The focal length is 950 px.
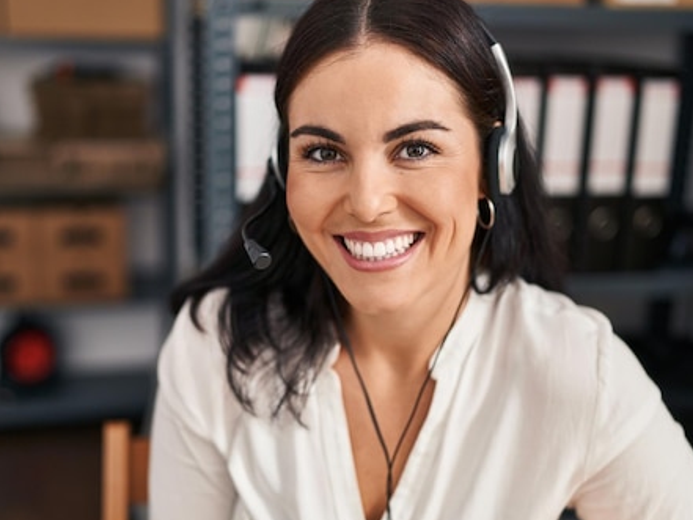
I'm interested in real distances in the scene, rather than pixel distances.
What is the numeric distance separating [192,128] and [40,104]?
1.49 ft

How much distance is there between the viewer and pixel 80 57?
292cm

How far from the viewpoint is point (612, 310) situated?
259 cm

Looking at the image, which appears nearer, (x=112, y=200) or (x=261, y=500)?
(x=261, y=500)

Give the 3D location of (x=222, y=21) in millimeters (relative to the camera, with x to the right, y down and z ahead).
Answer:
(-219, -420, 1682)

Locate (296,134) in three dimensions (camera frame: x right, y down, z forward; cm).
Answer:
(-5, -13, 101)

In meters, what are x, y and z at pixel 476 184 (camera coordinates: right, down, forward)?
(0.14, -0.08, 1.03)

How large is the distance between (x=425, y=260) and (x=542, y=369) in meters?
0.21

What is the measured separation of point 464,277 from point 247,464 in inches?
13.7

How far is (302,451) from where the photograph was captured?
1131mm

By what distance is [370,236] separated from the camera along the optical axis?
3.29 feet

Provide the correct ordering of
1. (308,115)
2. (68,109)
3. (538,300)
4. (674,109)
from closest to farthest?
(308,115)
(538,300)
(674,109)
(68,109)

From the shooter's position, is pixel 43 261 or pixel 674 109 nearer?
pixel 674 109

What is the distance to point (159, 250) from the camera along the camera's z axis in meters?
3.16

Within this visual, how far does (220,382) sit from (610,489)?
47cm

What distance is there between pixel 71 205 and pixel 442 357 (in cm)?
195

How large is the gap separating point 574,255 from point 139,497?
45.7 inches

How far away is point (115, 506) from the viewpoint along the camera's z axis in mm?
1196

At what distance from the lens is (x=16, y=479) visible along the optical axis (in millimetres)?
2691

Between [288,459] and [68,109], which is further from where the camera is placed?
[68,109]

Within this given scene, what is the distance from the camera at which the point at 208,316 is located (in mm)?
1197

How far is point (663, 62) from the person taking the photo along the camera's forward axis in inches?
97.2

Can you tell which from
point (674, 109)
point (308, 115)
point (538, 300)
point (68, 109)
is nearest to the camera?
point (308, 115)
